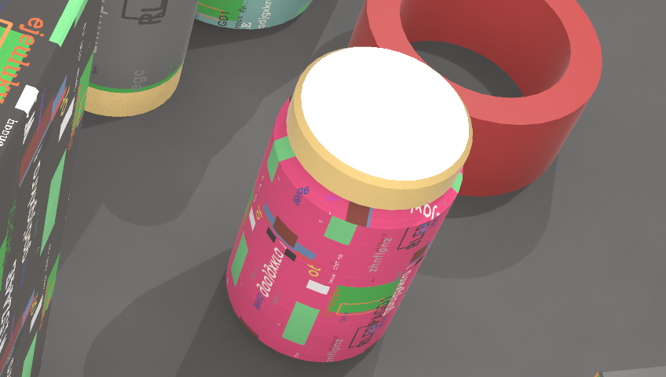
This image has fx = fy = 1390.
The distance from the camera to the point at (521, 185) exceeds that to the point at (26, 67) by 30 cm.
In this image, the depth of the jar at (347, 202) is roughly 45 cm.
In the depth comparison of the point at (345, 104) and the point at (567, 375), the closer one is the point at (345, 104).
